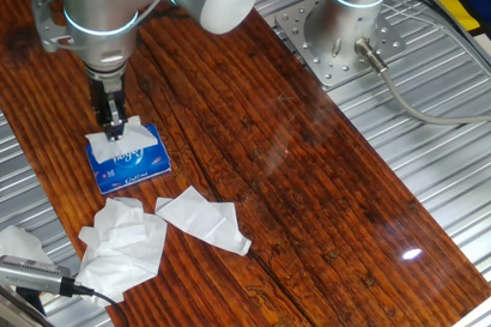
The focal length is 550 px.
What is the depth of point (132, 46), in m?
0.81
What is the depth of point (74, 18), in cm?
73.4
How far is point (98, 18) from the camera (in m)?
0.72
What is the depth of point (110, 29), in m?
0.74
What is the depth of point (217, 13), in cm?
70.2
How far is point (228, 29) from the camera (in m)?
0.74
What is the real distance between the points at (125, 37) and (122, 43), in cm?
1.0
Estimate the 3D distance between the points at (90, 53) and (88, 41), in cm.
2.1
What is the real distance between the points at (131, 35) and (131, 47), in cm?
2.4
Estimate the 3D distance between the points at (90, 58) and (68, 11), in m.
0.08
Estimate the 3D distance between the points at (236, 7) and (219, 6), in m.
0.03
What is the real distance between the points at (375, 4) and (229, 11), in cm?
48.6
